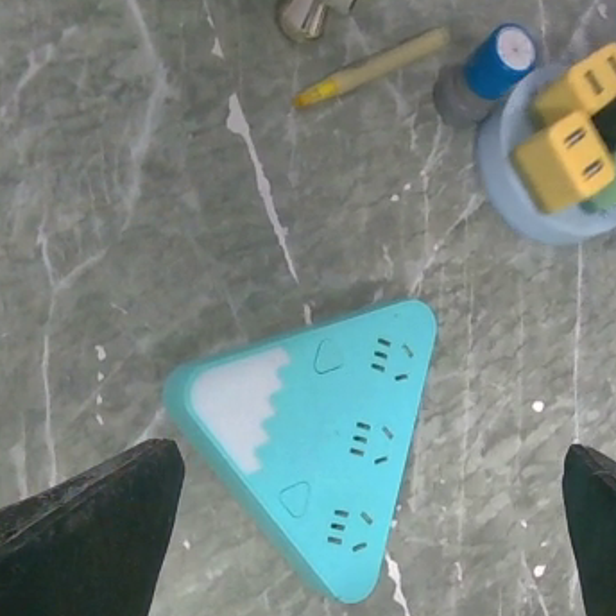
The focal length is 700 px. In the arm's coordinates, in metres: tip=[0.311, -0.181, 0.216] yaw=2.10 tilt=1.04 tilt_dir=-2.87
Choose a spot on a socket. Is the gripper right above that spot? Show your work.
Socket: pixel (301, 418)
Going straight down, the gripper lands at: (251, 464)
Error right in the image: about 0.022 m
Error up in the image: about 0.020 m
Image right, in the arm's axes = (cos(yaw), sin(yaw)) = (cos(2.10), sin(2.10)) = (-0.505, 0.863)
Image up, in the arm's axes = (-sin(yaw), cos(yaw)) = (-0.863, -0.505)
Move = error right * image right + error up * image up = 0.022 * (-0.505, 0.863) + 0.020 * (-0.863, -0.505) = (-0.028, 0.009) m
New position = tip + move = (0.311, -0.181) + (-0.028, 0.009) = (0.283, -0.172) m
Length of the move = sqrt((-0.028)^2 + 0.009^2) = 0.029 m
Lined up (within 0.02 m)? 0.029 >= 0.02, so no
